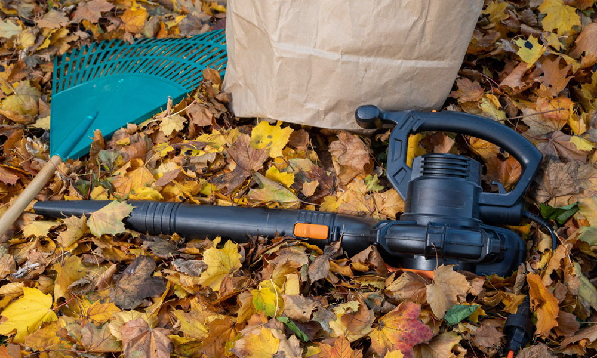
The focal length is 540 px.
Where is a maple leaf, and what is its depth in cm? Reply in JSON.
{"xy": [542, 305], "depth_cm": 82.1}
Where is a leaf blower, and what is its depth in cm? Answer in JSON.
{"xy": [402, 241], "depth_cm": 85.6}
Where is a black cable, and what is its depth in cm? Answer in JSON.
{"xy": [542, 224], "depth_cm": 91.8}
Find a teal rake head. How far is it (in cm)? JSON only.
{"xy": [127, 81], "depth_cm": 124.0}
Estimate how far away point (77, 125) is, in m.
1.19
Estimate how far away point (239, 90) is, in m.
1.12
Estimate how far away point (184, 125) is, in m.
1.17
